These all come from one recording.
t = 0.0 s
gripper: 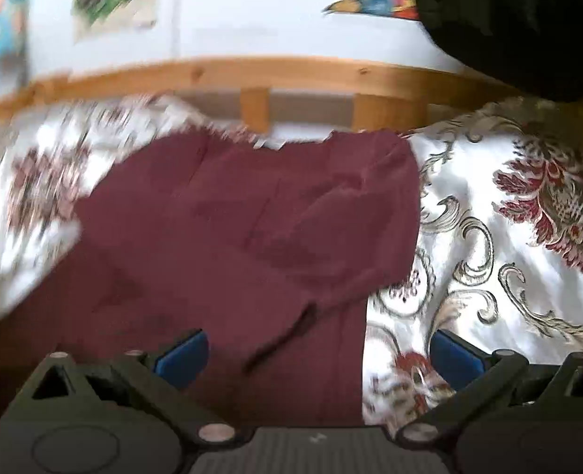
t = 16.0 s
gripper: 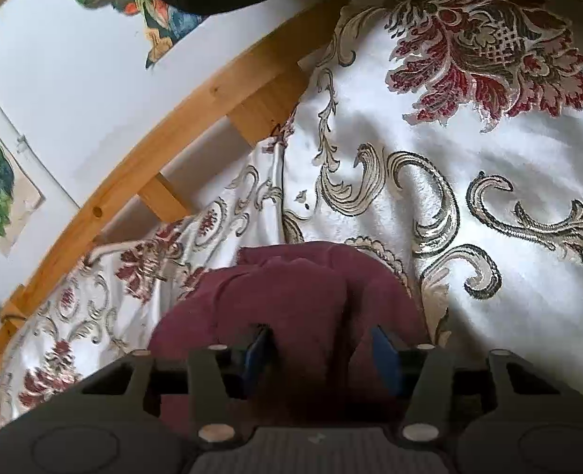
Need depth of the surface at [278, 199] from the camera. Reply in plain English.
Close to 31.8 centimetres.

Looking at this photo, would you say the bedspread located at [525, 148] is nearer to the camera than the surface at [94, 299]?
Yes

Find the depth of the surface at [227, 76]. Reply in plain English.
Roughly 42.3 centimetres from the viewpoint.

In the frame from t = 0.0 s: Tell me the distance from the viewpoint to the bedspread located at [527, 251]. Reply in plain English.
26.1 centimetres, roughly.

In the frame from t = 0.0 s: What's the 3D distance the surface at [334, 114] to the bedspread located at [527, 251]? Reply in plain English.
Best guess: 39.6 centimetres.

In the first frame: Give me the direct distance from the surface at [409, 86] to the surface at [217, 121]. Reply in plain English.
Around 34.2 centimetres, point to point.

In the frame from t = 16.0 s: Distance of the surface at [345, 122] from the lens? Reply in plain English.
The surface at [345, 122] sits about 27.5 centimetres away.

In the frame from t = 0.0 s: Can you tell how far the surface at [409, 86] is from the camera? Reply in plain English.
About 48.5 centimetres.

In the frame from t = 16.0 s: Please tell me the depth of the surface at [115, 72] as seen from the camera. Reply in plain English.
Maybe 47.6 centimetres.

